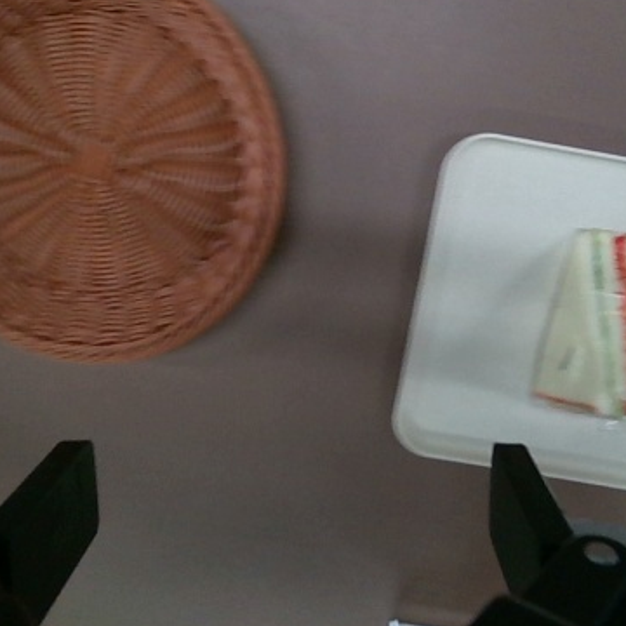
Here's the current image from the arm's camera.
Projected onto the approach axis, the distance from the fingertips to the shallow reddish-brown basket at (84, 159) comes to 363 mm.
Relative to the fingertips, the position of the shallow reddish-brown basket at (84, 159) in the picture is higher.
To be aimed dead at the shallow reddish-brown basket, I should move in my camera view up.
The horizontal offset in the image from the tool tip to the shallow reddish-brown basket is 187 mm to the left.
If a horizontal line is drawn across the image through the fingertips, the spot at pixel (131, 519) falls below it.
